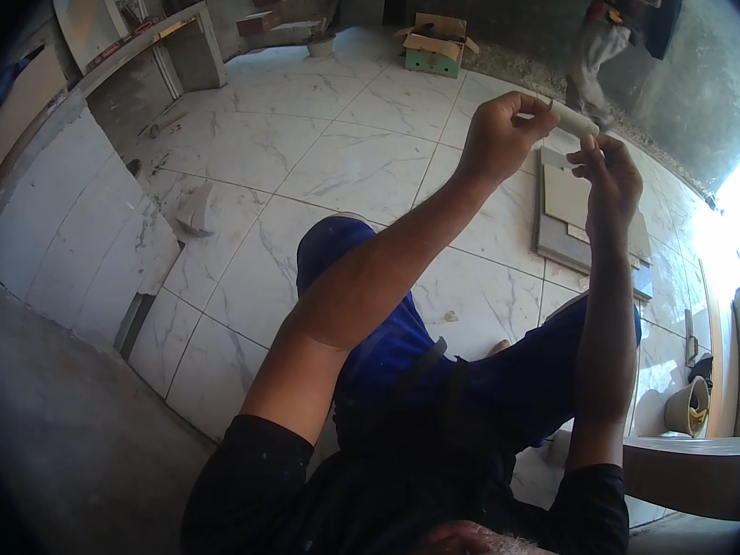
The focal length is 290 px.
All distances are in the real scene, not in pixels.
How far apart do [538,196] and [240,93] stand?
71.52 inches

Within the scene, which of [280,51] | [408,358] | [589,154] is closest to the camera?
[589,154]

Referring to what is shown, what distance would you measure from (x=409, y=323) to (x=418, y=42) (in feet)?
5.14

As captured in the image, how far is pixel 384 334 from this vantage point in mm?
389

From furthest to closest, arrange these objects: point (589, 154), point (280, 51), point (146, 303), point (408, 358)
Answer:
point (280, 51) → point (146, 303) → point (408, 358) → point (589, 154)

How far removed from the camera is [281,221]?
36.85 inches

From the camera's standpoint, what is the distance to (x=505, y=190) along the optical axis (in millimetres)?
965

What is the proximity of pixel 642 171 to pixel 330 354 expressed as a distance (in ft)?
6.97

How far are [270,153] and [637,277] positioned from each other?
1.60m

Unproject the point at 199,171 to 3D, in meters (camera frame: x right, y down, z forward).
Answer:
(-0.804, -0.485, 1.088)

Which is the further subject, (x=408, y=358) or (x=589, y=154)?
(x=408, y=358)

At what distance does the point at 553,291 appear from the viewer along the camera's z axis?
0.78 metres

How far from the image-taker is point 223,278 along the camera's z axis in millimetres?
846

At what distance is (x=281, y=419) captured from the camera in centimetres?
23.2

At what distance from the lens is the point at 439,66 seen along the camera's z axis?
4.305ft

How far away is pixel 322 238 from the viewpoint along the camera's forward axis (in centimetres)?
35.4

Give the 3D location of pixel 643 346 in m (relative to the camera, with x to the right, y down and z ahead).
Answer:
(1.009, 0.269, 0.662)

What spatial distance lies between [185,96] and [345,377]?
237.8 cm

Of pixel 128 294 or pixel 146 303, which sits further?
pixel 146 303

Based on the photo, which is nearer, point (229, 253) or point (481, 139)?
point (481, 139)

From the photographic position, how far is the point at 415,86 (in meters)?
1.31

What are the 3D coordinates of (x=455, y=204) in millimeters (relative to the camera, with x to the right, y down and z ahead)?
(80, -69, 254)

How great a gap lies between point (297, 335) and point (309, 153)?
0.99m
